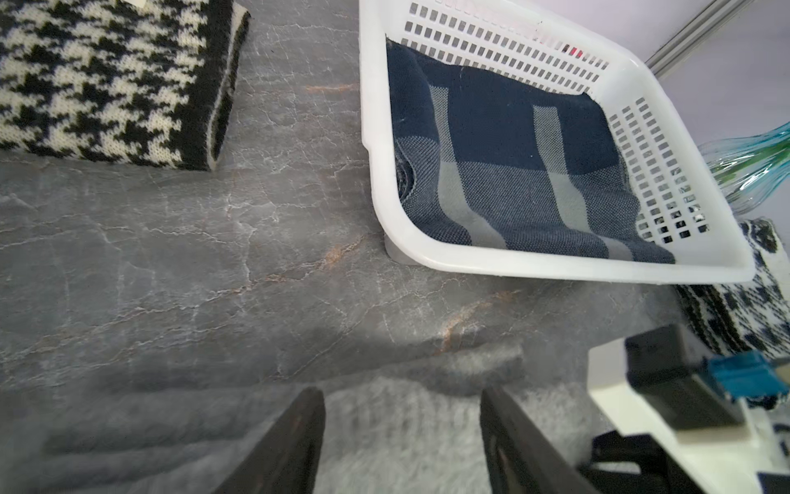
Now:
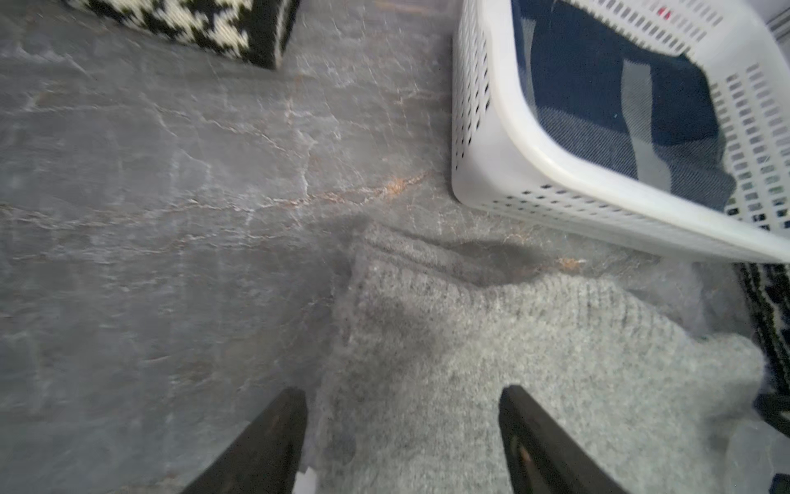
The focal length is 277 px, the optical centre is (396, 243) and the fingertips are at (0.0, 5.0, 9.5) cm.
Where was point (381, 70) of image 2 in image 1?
[314, 149]
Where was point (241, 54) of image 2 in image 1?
[176, 166]
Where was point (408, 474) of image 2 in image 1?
out of view
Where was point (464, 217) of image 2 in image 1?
[402, 272]
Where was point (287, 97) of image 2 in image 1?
[226, 193]
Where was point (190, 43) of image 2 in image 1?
[129, 164]
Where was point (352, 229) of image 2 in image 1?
[295, 304]
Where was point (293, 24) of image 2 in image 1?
[226, 128]
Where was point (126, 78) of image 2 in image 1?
[70, 204]
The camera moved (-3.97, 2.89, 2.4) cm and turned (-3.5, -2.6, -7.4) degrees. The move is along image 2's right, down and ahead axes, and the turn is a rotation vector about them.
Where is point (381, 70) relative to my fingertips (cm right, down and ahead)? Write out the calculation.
Same point in image 1: (314, 149)
Lens distortion: small, but non-square pixels can throw off triangulation
Depth ≈ 22.5 cm
Right of the camera ≈ -1.2 cm
Down from the camera ≈ -13.2 cm
From the fingertips = (right, down, depth) − fingertips = (-1.2, -13.2, 22.5) − (0.0, 5.0, 9.5) = (-1.2, -18.2, 13.0) cm
If I closed now, would that point be between the fingertips? no
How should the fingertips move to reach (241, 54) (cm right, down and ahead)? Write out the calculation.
Same point in image 1: (176, 166)
Lens distortion: small, but non-square pixels can throw off triangulation
Depth ≈ 17.2 cm
Right of the camera ≈ -9.7 cm
Down from the camera ≈ -11.0 cm
From the fingertips = (right, down, depth) − fingertips = (-9.7, -11.0, 17.2) − (0.0, 5.0, 9.5) = (-9.7, -16.0, 7.7) cm
If I closed now, would that point be between the fingertips? no
